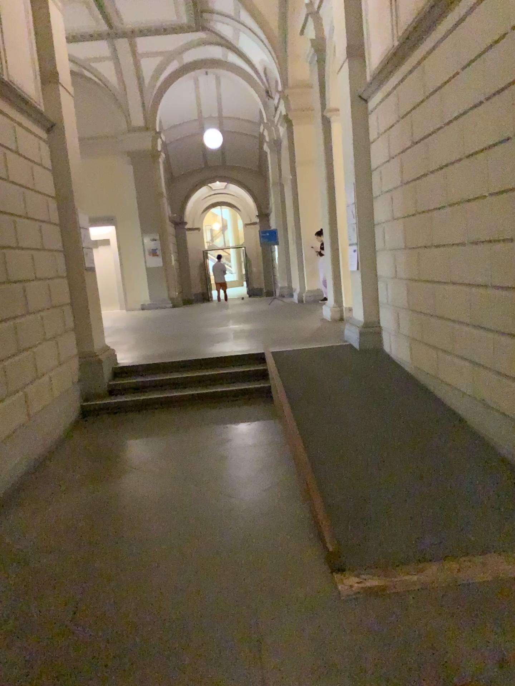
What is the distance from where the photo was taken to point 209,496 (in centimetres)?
368

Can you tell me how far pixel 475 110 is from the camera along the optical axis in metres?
3.56

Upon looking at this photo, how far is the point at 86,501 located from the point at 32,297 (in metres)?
1.94

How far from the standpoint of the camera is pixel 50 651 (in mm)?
2301

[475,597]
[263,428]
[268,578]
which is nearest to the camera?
[475,597]

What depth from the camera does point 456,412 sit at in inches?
171

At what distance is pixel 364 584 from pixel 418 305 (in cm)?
297

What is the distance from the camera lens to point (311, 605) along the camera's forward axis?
95.7 inches

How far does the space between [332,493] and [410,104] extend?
332 cm

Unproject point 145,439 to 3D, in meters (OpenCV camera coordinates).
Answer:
(-0.99, 0.86, 4.97)

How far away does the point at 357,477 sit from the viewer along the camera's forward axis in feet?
11.5

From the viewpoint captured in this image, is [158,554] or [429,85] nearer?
[158,554]

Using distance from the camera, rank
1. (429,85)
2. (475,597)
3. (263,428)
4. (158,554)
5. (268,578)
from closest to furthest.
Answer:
(475,597) < (268,578) < (158,554) < (429,85) < (263,428)

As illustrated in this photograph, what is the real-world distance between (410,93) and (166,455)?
11.8 feet

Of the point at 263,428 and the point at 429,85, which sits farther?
the point at 263,428

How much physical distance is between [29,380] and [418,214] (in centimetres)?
348

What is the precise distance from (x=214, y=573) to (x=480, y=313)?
2.37m

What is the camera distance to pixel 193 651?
87.0 inches

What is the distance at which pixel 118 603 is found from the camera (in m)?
2.57

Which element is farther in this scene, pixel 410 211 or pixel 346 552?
pixel 410 211

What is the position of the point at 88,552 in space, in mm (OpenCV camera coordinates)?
(-914, 1136, 3068)

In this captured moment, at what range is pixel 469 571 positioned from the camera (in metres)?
2.56

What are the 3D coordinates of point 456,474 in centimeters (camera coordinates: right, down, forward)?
(119, 80, 344)
